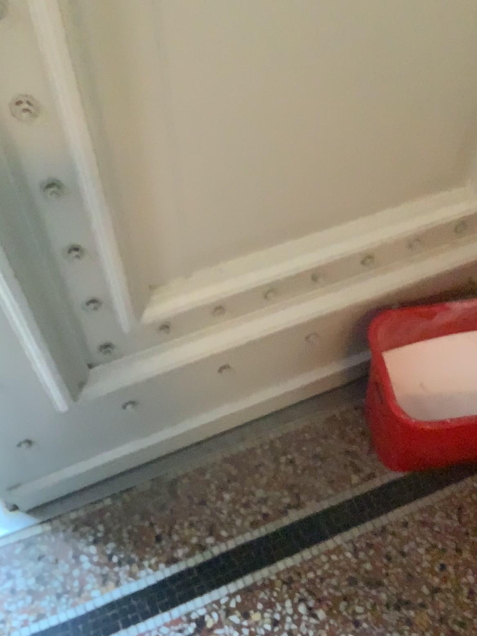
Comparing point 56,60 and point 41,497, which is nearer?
point 56,60

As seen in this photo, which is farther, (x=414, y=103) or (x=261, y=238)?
(x=261, y=238)

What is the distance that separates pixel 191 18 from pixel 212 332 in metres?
0.52

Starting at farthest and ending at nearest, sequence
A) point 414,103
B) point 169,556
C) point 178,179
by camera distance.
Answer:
point 169,556 > point 414,103 > point 178,179

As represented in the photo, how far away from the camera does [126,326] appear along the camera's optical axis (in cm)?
95

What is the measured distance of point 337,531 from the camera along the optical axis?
1200mm

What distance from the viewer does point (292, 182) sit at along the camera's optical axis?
883mm

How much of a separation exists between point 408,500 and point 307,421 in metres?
0.25

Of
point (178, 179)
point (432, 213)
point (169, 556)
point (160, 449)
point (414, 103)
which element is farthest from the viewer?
point (160, 449)

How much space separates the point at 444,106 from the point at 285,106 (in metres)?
0.25

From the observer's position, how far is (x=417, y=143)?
0.92 m

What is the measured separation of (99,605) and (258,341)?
53 centimetres

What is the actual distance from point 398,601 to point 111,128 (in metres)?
0.91

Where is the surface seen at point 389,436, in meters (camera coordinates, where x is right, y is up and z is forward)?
(0.27, -0.21, 1.16)

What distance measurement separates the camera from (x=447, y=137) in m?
0.93

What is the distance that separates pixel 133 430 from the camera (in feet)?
3.92

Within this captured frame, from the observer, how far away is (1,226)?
2.31ft

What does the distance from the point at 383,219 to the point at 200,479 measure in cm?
60

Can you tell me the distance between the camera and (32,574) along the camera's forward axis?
45.7 inches

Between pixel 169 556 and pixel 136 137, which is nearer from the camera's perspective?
pixel 136 137

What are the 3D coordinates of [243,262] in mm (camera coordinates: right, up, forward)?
(7, 82, 969)

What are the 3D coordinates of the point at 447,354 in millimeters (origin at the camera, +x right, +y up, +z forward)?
(394, -68, 1225)

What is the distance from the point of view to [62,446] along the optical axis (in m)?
1.14
